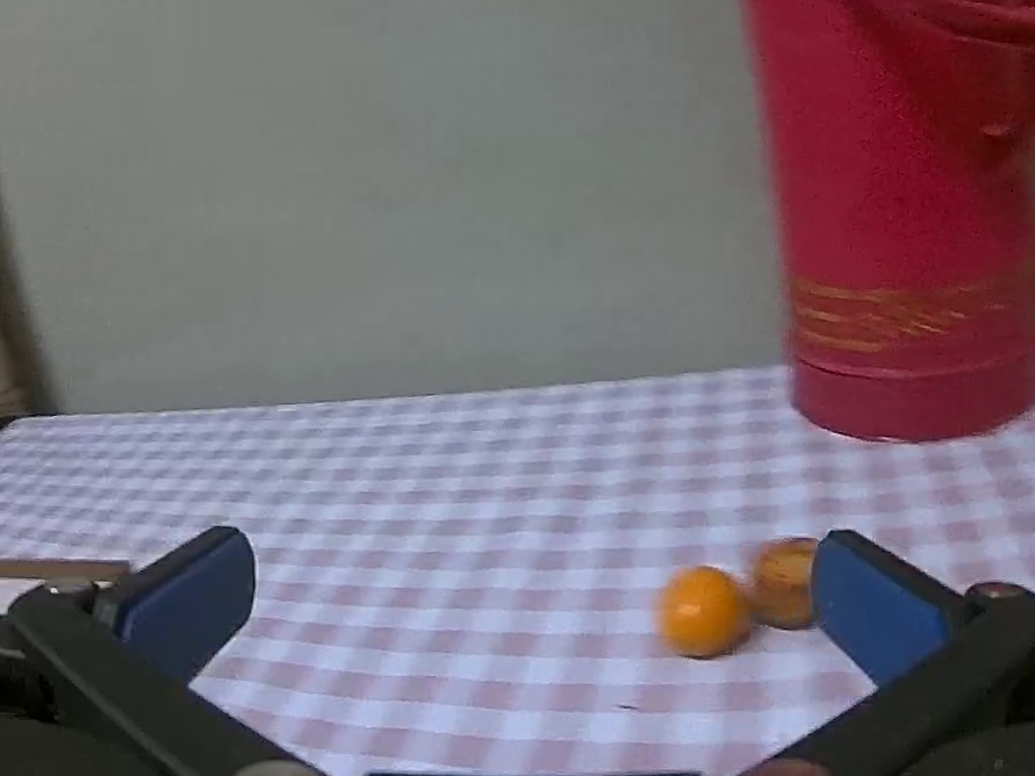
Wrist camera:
Which half of the picture would contain the smoother orange fruit at (x=702, y=605), left or right, after a flip that keeps the top and bottom edges where they are? -> Left.
If you ran np.flipud on the photo, which side would the smoother orange fruit at (x=702, y=605) appear on, left or right? -> Right.
